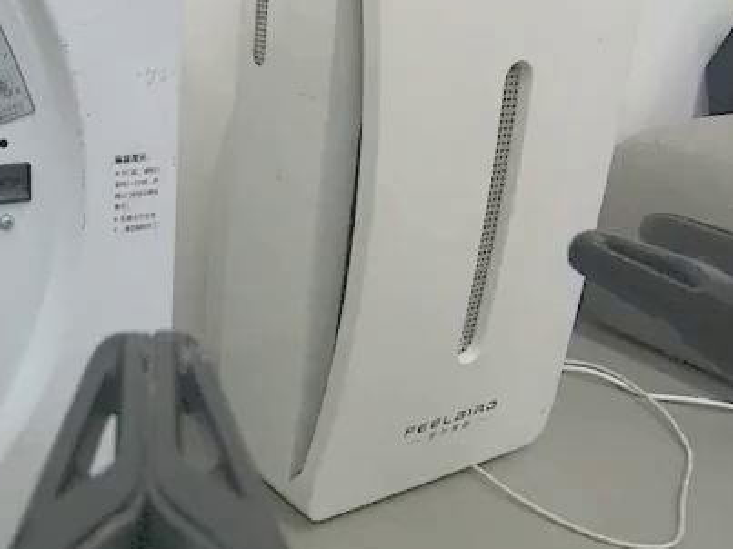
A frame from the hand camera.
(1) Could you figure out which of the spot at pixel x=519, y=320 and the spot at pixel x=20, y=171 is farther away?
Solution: spot at pixel x=519, y=320
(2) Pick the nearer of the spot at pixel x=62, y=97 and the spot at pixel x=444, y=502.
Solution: spot at pixel x=62, y=97
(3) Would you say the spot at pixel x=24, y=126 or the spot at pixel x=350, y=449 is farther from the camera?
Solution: spot at pixel x=350, y=449
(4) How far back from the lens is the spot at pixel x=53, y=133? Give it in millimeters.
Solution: 458
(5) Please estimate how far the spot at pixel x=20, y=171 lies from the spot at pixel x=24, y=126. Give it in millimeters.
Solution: 25
